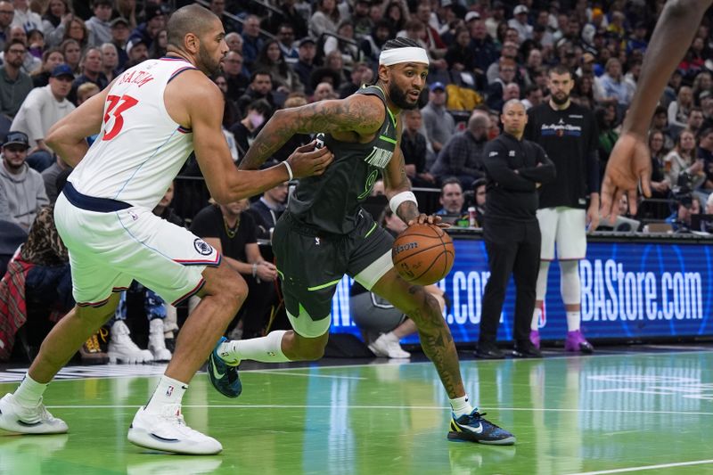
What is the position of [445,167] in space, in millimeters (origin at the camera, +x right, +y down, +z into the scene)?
(1162, -911, 14742)

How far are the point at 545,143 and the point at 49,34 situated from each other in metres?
6.83

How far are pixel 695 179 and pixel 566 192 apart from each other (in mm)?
6177

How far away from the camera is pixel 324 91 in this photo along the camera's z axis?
13727 mm

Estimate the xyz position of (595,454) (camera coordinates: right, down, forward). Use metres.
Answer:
(1.17, 1.07, 5.51)

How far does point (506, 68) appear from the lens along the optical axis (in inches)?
736

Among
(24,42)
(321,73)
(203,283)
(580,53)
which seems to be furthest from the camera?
(580,53)

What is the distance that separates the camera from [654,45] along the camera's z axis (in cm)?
235

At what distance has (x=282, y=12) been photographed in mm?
18109

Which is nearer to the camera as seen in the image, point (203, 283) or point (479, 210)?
point (203, 283)

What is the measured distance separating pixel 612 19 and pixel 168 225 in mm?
20757

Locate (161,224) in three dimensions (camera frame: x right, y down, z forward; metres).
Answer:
(-0.95, -0.07, 5.52)

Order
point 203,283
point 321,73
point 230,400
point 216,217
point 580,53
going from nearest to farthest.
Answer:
point 203,283, point 230,400, point 216,217, point 321,73, point 580,53

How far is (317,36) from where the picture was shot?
60.4ft

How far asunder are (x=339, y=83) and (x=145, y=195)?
424 inches

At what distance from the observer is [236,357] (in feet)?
22.2

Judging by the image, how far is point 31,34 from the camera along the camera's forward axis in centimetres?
1430

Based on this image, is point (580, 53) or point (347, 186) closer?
point (347, 186)

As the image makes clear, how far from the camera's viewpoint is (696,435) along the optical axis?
20.4ft

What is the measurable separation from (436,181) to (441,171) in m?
0.42

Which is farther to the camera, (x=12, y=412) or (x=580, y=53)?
(x=580, y=53)

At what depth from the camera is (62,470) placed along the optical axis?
16.6ft

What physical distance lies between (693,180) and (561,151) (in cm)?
604
